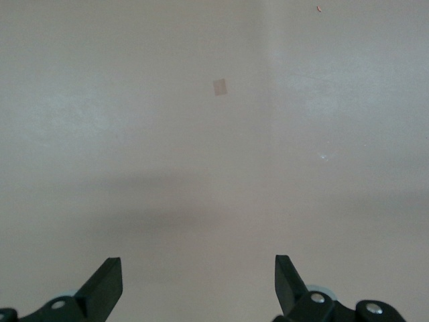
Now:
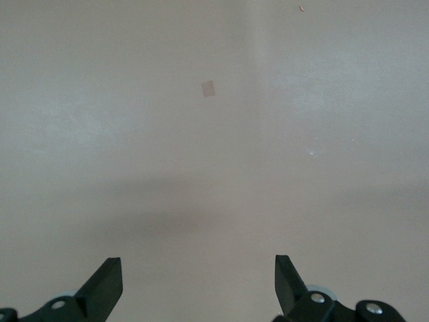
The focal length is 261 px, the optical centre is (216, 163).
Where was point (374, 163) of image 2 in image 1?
[386, 169]
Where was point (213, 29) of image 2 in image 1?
[228, 26]
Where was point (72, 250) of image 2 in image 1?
[73, 247]
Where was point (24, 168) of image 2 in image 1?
[27, 160]
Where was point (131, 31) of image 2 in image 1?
[144, 25]
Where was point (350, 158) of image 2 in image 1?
[361, 164]
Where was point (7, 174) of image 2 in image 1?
[10, 167]
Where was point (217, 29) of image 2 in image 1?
[232, 26]
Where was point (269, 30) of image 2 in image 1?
[284, 30]
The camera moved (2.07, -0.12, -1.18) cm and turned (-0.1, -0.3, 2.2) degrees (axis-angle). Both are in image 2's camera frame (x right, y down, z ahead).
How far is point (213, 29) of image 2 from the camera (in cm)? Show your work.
Same point in image 1: (228, 26)
Lens distortion: small
Corrected for the turn = (228, 26) rotated by (0.1, 0.3, -2.2) degrees = (224, 25)
Disparity in x = 224 - 213 = 11 px
Pixels from centre = 224 - 216 = 8 px
Depth = (focal length · move right - pixels from centre · move ahead) / disparity = (261 · 2.07 - 8 · (-1.18)) / 11 = (540.27 - (-9.44)) / 11 = 549.71 / 11 = 50.0 cm
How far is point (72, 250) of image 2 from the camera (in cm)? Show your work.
Same point in image 1: (73, 247)
Lens distortion: small
Corrected for the turn = (73, 247) rotated by (0.1, 0.3, -2.2) degrees = (78, 252)
Disparity in x = 78 - 72 = 6 px, too small to triangulate
Estimated depth ≈ 58.9 cm
